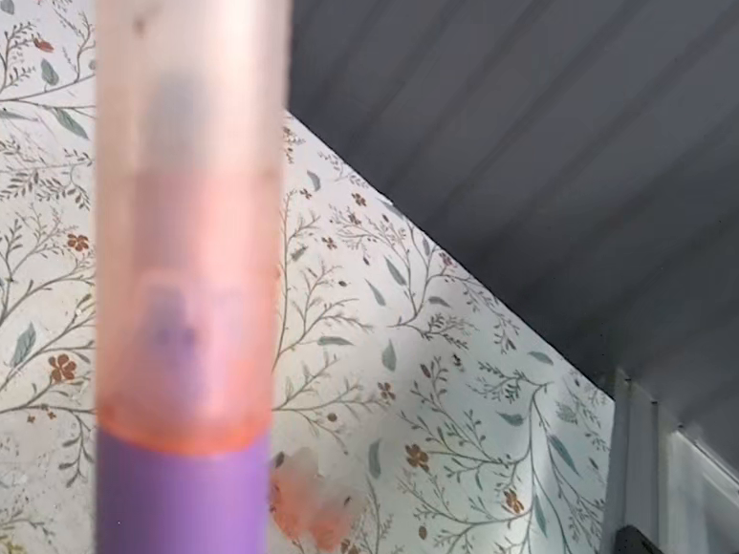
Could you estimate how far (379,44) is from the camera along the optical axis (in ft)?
2.215

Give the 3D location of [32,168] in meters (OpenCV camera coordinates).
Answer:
(-0.212, -0.066, 0.372)

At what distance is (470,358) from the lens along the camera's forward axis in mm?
560

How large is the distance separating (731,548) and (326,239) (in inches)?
15.49

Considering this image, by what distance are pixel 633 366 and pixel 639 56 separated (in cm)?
26.5

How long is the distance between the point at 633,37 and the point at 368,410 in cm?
37.8

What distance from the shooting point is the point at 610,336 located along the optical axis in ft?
2.332

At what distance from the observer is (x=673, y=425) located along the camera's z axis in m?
0.714

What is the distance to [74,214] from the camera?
372mm

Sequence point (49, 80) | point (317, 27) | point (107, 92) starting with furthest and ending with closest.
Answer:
point (317, 27), point (49, 80), point (107, 92)

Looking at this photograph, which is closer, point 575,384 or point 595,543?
point 595,543

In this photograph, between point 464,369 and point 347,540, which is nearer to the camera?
point 347,540

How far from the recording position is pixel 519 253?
707 millimetres

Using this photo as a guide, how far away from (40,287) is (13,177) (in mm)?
83

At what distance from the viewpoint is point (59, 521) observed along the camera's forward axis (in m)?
0.251

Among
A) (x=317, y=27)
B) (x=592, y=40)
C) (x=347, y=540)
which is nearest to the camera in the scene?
(x=347, y=540)

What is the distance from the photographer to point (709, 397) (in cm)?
70.5

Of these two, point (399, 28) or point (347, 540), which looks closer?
point (347, 540)

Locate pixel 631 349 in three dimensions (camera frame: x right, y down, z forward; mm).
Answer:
(228, 64, 709)

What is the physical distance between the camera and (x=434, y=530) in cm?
40.6

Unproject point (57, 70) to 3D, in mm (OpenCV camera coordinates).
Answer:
(-237, -151, 455)

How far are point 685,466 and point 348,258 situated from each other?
0.349m

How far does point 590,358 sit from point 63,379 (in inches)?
21.76
